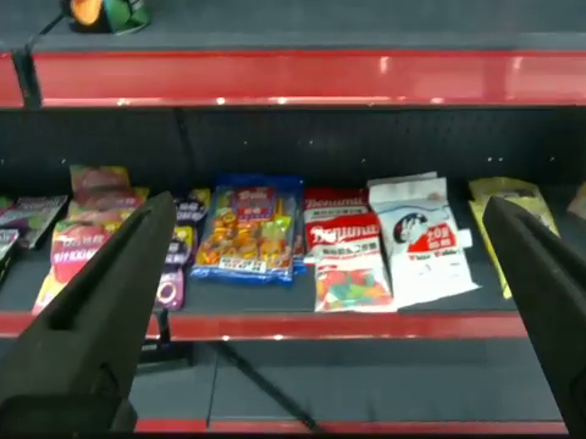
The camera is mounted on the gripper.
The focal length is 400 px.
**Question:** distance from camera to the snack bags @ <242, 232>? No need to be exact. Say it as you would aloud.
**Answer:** sixty-six centimetres

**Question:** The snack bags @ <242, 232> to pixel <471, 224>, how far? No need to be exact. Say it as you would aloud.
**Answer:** forty centimetres

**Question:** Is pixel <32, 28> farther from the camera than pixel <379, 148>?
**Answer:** nope

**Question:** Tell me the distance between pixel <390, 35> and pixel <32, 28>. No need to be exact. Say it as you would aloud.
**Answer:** twenty-nine centimetres

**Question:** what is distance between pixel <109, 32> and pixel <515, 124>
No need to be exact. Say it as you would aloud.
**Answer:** sixty-five centimetres

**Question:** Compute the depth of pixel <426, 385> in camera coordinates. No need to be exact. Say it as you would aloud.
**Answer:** ninety centimetres

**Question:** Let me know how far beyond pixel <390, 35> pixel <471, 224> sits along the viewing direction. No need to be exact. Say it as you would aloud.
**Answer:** thirty-nine centimetres

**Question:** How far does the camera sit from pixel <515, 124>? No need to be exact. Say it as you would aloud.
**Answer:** sixty-nine centimetres

